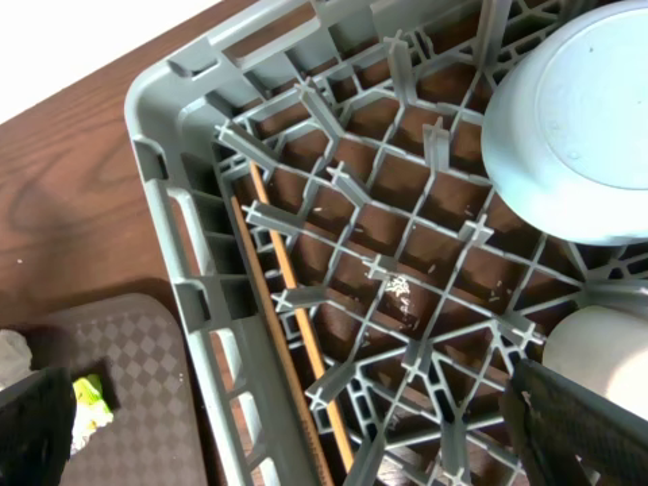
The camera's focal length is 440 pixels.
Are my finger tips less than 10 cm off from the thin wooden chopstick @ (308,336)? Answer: nope
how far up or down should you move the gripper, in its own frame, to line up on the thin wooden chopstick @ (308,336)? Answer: down 11.3 cm
